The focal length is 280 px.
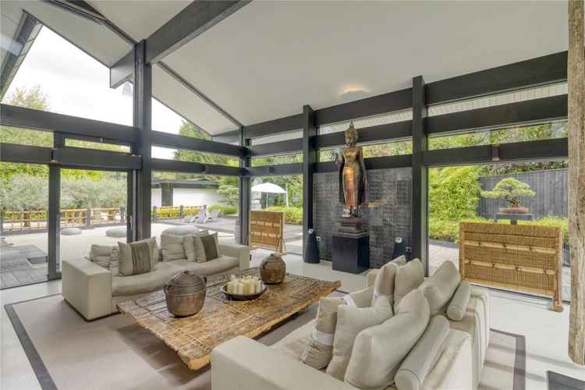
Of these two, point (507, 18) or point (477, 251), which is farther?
point (477, 251)

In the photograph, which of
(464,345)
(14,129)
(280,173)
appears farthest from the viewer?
(280,173)

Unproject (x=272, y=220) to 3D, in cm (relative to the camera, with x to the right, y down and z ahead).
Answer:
(-48, 62, 683)

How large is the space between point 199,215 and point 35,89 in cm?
385

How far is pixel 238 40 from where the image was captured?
191 inches

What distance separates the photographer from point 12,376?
2193 millimetres

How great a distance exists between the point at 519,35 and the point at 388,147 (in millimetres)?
2429

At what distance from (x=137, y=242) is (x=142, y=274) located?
0.48 meters

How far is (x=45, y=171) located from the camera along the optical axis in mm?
4523

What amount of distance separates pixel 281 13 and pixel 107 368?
4.75m

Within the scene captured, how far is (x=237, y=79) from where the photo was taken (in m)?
5.84

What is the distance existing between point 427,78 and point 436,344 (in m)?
4.51

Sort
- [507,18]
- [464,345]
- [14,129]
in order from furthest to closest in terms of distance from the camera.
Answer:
[14,129], [507,18], [464,345]

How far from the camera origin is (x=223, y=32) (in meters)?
4.75

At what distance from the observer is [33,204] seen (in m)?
4.47

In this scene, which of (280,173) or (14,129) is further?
(280,173)

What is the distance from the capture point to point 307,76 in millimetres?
5316

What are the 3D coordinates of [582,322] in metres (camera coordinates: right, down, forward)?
(1.99, 0.88, 1.93)

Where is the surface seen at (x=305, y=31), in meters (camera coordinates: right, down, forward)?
(0.20, -2.54, 4.36)

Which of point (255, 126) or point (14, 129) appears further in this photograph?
point (255, 126)

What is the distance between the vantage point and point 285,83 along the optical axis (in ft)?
18.6

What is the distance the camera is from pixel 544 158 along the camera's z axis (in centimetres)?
392

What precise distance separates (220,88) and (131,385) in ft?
18.6
